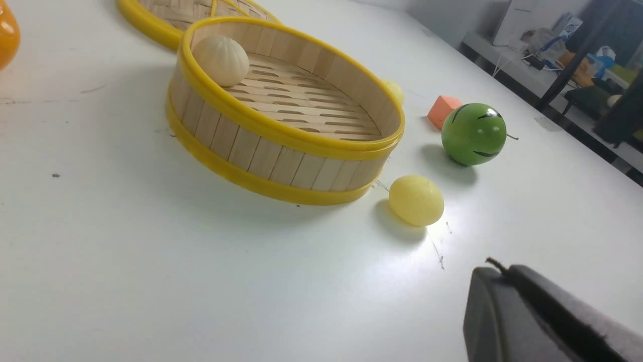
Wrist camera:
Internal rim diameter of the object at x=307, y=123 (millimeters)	202
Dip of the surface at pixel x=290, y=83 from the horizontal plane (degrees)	2
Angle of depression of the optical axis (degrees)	33
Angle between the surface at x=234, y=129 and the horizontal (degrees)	87
